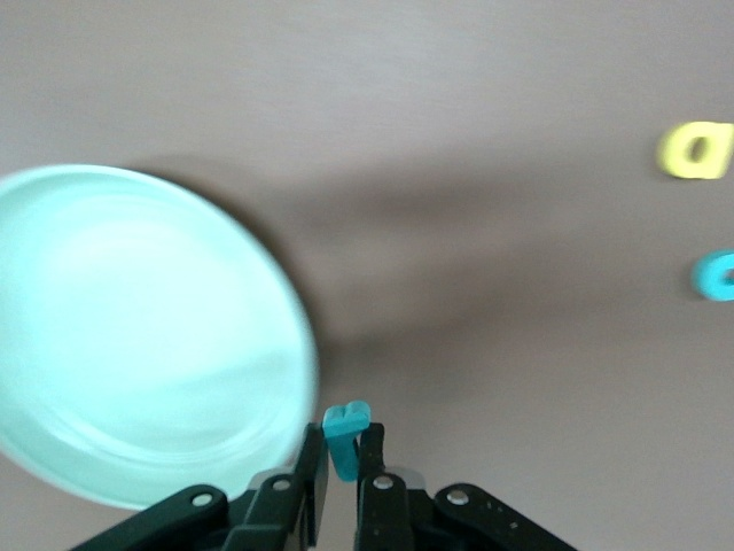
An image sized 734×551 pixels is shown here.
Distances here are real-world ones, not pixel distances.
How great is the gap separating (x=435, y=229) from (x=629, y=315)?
4.39 inches

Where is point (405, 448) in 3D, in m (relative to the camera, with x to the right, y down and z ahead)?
(0.021, 0.100, 0.265)

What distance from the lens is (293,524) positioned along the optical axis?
0.326ft

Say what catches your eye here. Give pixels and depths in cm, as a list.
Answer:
- small teal foam letter (345, 436): 15.3 cm

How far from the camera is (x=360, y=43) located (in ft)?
0.642

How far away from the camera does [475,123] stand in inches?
8.04

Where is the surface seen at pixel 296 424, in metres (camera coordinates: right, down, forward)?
(-0.039, 0.076, 0.236)

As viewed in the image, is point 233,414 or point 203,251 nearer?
point 203,251

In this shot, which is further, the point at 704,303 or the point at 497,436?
the point at 497,436

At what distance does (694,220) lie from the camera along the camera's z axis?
0.212 m

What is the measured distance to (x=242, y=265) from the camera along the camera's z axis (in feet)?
0.723

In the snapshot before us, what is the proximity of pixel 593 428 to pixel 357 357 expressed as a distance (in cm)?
14.1

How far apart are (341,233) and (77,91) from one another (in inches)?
5.59

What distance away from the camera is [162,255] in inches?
8.92

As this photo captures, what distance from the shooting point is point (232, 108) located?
208mm

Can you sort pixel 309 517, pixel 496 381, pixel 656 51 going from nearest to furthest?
pixel 309 517
pixel 656 51
pixel 496 381

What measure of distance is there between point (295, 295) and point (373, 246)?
0.164ft

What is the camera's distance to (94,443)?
0.867 ft
